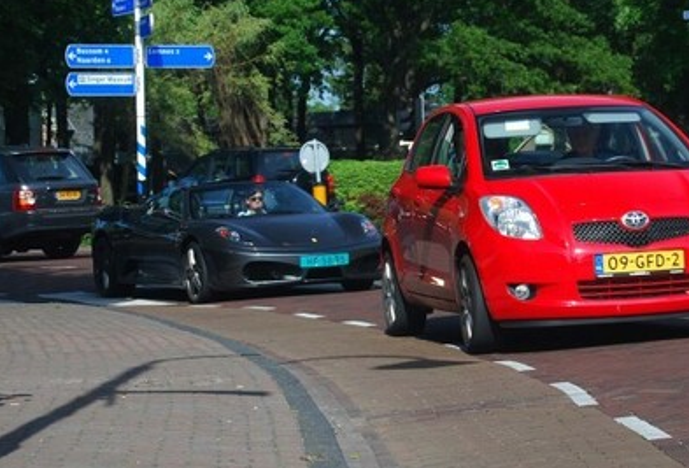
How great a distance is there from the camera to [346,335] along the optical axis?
55.5 feet

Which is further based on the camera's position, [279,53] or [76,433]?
[279,53]

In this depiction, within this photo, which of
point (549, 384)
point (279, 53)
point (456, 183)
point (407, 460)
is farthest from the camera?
point (279, 53)

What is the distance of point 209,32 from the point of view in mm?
66507

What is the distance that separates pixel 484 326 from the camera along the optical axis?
1389cm

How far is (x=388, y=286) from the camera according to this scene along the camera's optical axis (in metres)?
16.5

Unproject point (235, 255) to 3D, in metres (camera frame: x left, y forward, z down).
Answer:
(1.20, 22.11, 0.23)

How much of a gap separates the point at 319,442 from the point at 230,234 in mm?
12601

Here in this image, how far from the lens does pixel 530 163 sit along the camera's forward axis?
47.5ft

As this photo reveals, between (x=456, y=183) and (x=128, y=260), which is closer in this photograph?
(x=456, y=183)

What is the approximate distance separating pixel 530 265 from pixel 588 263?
0.39 metres

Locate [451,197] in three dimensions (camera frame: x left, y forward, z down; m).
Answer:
(-0.79, 14.69, -0.27)

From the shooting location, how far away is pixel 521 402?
11068mm

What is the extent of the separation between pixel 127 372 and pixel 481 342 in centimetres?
250

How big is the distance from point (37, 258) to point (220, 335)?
764 inches

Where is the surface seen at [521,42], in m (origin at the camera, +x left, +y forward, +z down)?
(-6.74, 75.55, -7.28)

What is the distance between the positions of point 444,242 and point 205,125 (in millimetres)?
56520

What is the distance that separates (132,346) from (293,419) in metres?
5.37

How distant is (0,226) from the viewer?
3353 cm

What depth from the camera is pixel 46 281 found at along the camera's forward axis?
2842cm

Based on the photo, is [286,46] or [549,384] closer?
[549,384]

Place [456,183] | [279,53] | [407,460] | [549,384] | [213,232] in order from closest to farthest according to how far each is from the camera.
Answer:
[407,460], [549,384], [456,183], [213,232], [279,53]

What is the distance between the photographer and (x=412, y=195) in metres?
15.9
